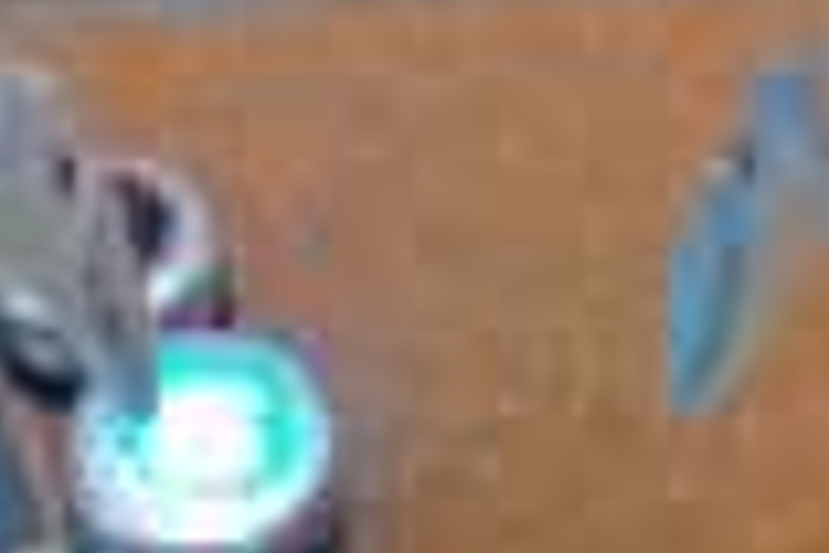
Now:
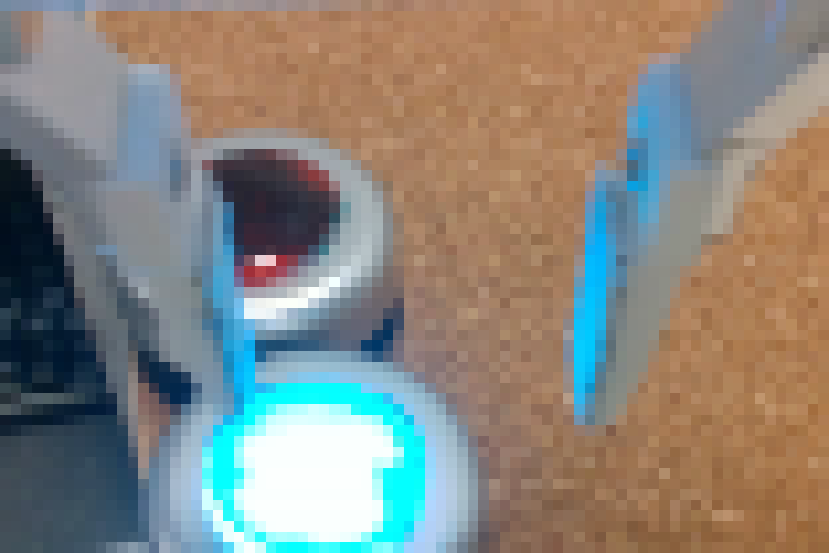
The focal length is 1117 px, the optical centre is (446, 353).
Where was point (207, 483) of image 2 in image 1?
[113, 451]
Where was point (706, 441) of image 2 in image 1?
[505, 357]
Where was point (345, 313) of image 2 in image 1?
[193, 299]
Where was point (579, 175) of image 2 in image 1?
[363, 157]
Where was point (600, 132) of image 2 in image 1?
[374, 118]
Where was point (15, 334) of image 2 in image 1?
out of view
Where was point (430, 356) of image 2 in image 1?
[267, 327]
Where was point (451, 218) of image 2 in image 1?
[261, 208]
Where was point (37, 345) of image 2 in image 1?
out of view
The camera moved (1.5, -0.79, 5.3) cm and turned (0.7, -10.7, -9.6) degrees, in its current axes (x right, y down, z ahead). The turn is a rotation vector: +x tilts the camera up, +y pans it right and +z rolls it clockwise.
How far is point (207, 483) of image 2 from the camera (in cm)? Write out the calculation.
In image 1: (113, 451)
Lens distortion: small
Without the rotation = (113, 451) rotated by (-0.7, 10.7, 9.6) degrees = (317, 423)
Disparity in x = 317 - 207 = 110 px
Pixels from centre = 317 - 446 = -129 px
Depth = (focal length * move right - pixels from centre * move ahead) / disparity = (1117 * 1.5 - (-129) * 5.3) / 110 = (1675.5 - (-683.7)) / 110 = 2359.2 / 110 = 21.4 cm
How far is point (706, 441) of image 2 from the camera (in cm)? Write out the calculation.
In image 1: (505, 357)
Lens distortion: small
Without the rotation = (505, 357) rotated by (-0.7, 10.7, 9.6) degrees = (715, 399)
Disparity in y = 399 - 441 = -42 px
Pixels from centre = 399 - 353 = 46 px
Depth = (focal length * move down - pixels from centre * move ahead) / disparity = (1117 * (-0.79) - 46 * 5.3) / (-42) = (-882.43 - 243.8) / (-42) = -1126.23 / (-42) = 26.8 cm
